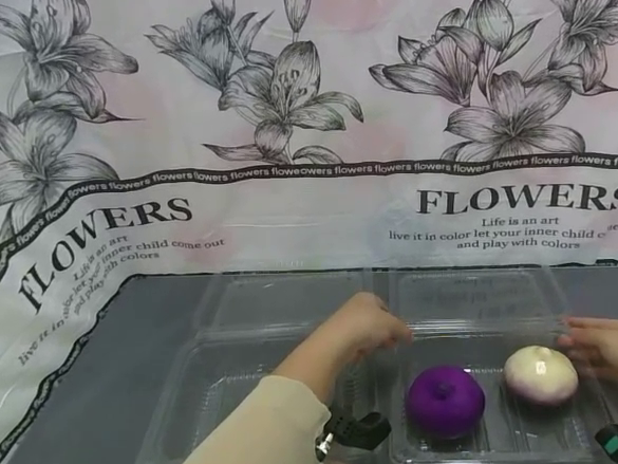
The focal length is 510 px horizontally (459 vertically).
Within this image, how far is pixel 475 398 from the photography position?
20.58 inches

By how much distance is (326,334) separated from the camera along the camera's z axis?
0.481 metres

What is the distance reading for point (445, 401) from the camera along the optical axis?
0.514 meters

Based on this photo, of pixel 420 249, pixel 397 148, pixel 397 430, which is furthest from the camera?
pixel 420 249

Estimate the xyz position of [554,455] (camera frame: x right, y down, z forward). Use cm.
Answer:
(25.2, 25.6, 50.9)

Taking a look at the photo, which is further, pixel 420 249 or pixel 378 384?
pixel 420 249

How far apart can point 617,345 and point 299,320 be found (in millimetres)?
443

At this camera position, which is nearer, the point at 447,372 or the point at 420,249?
the point at 447,372

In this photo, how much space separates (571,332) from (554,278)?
0.129 m

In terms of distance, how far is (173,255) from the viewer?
0.826 metres

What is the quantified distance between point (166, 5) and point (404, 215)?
1.360 feet

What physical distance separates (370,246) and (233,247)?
0.206 m

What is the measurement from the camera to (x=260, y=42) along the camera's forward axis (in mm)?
595

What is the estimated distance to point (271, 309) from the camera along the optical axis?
783 mm

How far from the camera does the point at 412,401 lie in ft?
1.752

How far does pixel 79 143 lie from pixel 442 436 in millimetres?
570

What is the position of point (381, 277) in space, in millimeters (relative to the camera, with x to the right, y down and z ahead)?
(102, 69, 711)

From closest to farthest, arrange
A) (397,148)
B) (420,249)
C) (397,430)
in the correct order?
(397,430), (397,148), (420,249)

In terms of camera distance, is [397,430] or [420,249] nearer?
[397,430]

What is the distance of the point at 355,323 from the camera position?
50.1 centimetres

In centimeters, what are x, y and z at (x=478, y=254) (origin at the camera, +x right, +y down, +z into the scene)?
(25.8, 3.9, 75.3)

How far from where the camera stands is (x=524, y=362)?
0.541m

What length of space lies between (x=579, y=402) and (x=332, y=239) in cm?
40.2
